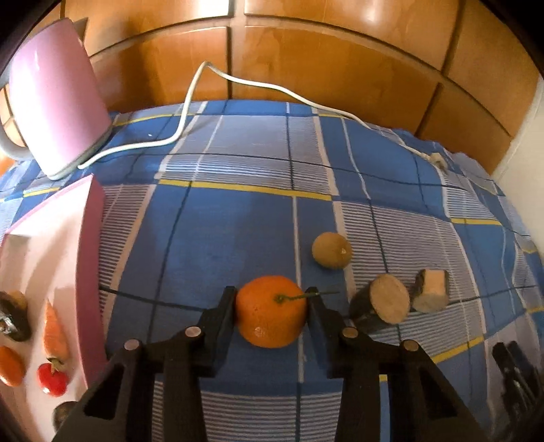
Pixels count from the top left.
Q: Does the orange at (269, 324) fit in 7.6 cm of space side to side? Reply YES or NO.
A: YES
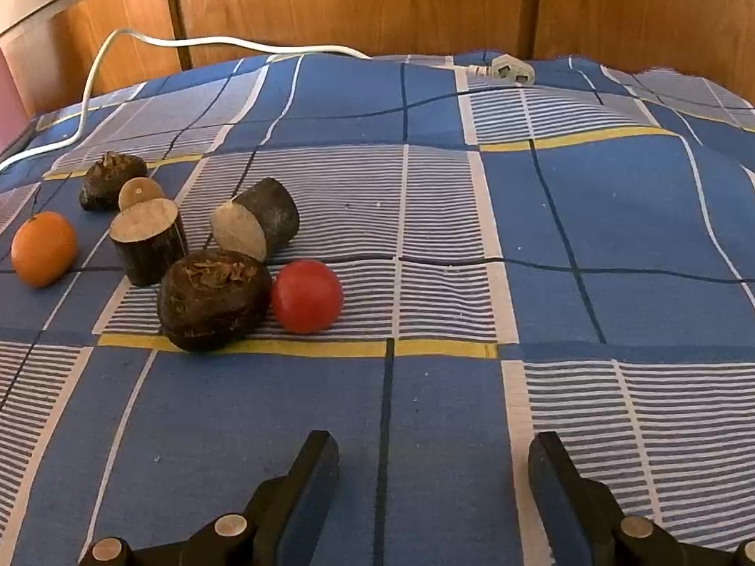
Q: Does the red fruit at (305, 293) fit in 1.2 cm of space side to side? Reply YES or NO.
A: NO
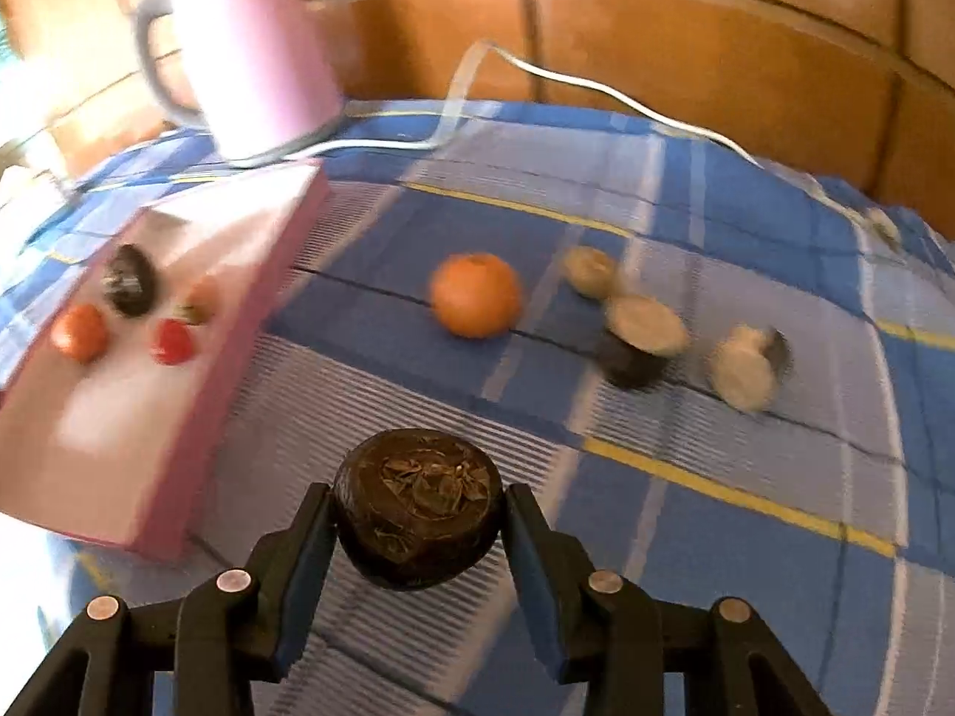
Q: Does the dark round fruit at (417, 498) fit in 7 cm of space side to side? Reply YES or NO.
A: YES
